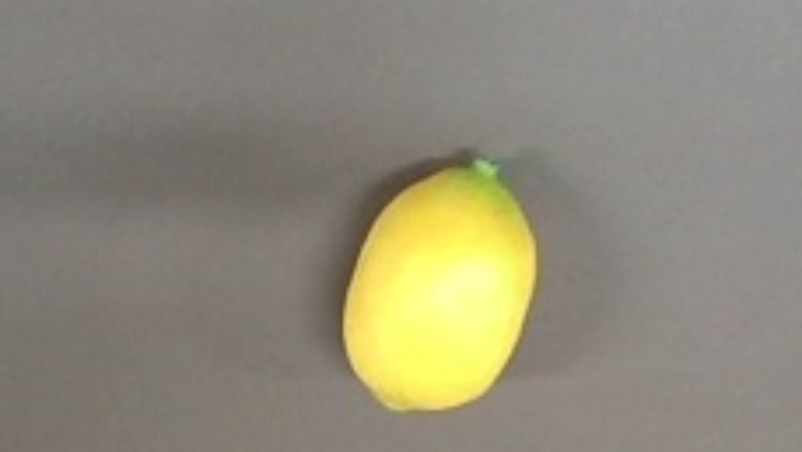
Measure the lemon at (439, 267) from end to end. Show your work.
Actual size ~ 8.2 cm
Opposite edges: (439, 169), (439, 411)
Size in pixels = 411 - 169 = 242 px
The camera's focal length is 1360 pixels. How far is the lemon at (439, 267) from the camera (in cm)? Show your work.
Distance from the camera = focal length * actual size / size in pixels = 1360 * 8.2 / 242 = 46.1 cm
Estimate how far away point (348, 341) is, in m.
0.467
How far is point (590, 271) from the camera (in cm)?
49.9
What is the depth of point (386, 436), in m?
0.522
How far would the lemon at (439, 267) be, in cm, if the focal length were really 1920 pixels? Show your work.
Distance from the camera = focal length * actual size / size in pixels = 1920 * 8.2 / 242 = 65.1 cm
